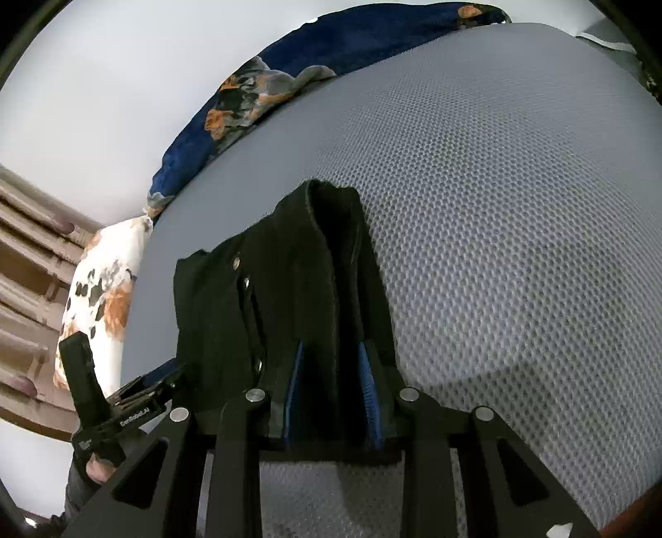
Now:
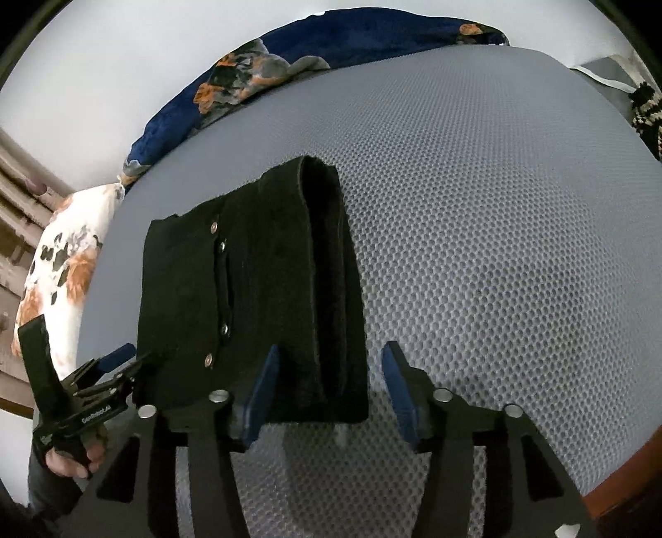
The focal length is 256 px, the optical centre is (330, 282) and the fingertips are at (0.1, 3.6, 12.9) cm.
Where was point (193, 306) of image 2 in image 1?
[225, 346]
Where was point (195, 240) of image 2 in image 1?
[220, 281]
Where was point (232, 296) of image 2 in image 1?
[262, 332]
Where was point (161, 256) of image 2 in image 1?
[190, 296]
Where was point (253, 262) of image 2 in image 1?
[277, 303]
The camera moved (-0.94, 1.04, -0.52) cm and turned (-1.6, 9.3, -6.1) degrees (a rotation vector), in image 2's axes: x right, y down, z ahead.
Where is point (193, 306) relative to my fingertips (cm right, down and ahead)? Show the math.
In image 1: (225, 346)
Lens distortion: too large to triangulate
Estimated depth ≈ 19.4 cm
Right of the camera ≈ -11.7 cm
Down from the camera ≈ 2.0 cm
Offset = (right, down, depth) − fingertips = (-11.7, 2.0, 19.4) − (0.1, 3.6, 12.9) = (-11.8, -1.6, 6.5) cm
Is that point where the fingertips would close? no
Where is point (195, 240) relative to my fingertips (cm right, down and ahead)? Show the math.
In image 1: (220, 281)
Lens distortion: too large to triangulate
Estimated depth ≈ 21.5 cm
Right of the camera ≈ -12.7 cm
Down from the camera ≈ -4.0 cm
Offset = (right, down, depth) − fingertips = (-12.7, -4.0, 21.5) − (0.1, 3.6, 12.9) = (-12.8, -7.6, 8.6) cm
Is that point where the fingertips would close? no
